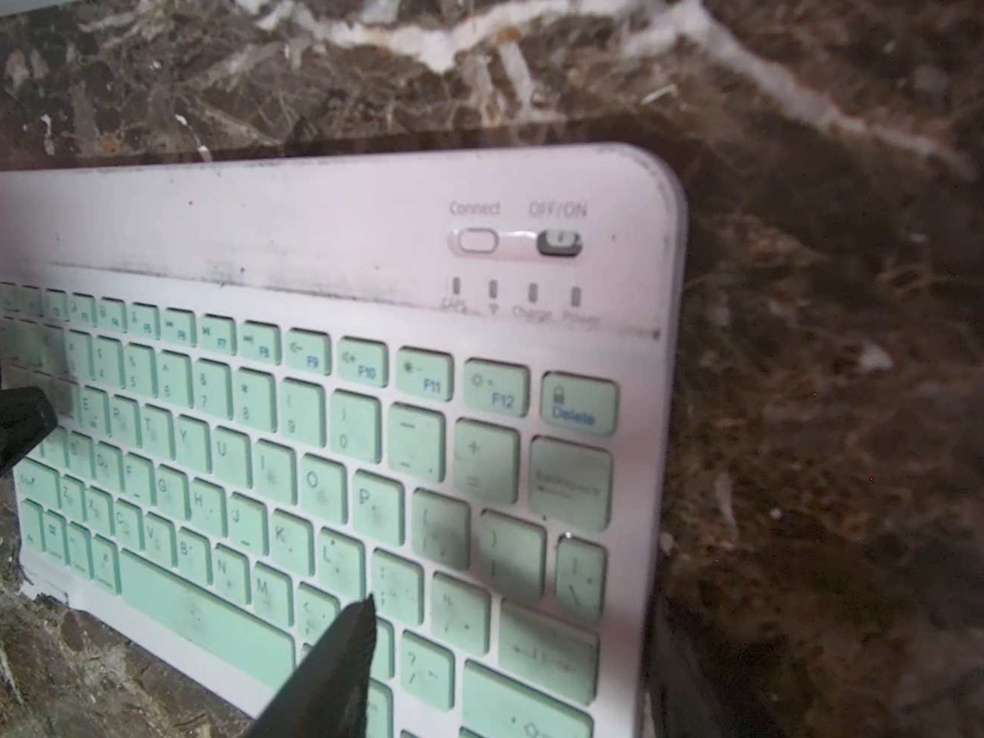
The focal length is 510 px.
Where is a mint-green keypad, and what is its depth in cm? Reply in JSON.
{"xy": [416, 428], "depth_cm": 10.3}
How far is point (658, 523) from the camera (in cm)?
8.9
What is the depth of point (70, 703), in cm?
21.3
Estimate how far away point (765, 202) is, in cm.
7.9
